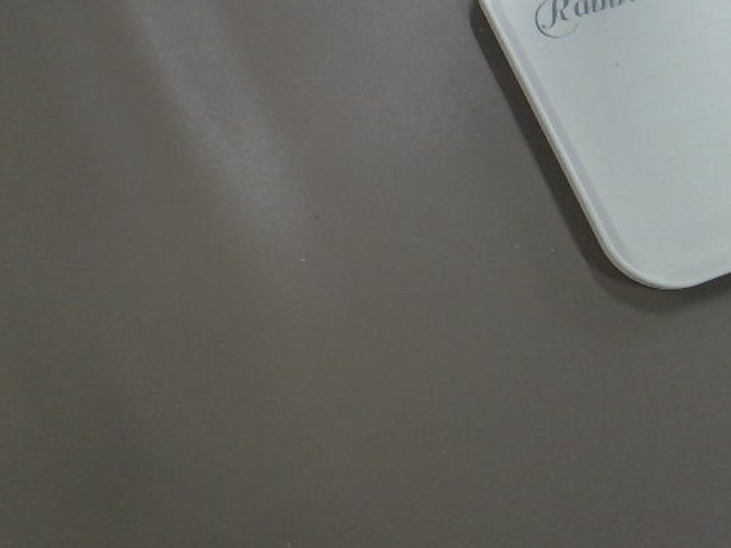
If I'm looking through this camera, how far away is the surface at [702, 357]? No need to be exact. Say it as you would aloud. Three hundred fifty-four millimetres
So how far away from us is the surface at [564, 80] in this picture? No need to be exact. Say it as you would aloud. Three hundred ninety-six millimetres
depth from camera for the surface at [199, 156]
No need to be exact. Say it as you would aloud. Three hundred sixty-nine millimetres
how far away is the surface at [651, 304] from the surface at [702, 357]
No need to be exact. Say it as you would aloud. Thirty-four millimetres
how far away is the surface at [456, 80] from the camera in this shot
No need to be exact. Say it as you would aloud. Three hundred ninety-three millimetres
